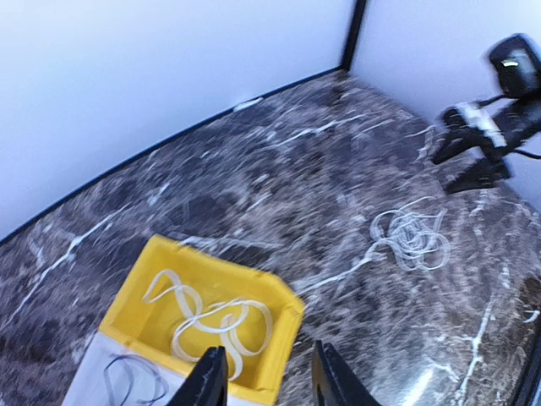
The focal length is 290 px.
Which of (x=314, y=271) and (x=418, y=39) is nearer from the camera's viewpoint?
(x=314, y=271)

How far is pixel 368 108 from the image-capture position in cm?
62.4

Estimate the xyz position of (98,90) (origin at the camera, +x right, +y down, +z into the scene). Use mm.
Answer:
(-251, -172, 369)

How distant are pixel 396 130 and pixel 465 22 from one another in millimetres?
330

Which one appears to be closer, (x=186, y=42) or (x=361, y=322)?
(x=361, y=322)

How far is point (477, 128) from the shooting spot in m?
0.261

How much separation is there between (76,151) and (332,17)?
651 mm

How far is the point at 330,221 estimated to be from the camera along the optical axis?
42.2 centimetres

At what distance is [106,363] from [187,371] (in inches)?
3.24

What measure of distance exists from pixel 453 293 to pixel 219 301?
13.28 inches

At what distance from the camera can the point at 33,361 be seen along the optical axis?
9.94 inches

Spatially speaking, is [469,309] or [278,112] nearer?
[469,309]

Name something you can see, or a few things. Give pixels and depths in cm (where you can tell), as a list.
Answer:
- yellow bin (287,307): 29.4 cm
- looped white cable (212,321)

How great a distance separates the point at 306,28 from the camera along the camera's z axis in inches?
23.18

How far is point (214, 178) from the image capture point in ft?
1.492

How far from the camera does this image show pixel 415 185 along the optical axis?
48.1 cm

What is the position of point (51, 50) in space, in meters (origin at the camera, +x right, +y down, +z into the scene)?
(-0.280, -0.203, 0.273)

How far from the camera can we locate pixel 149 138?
1.648 feet
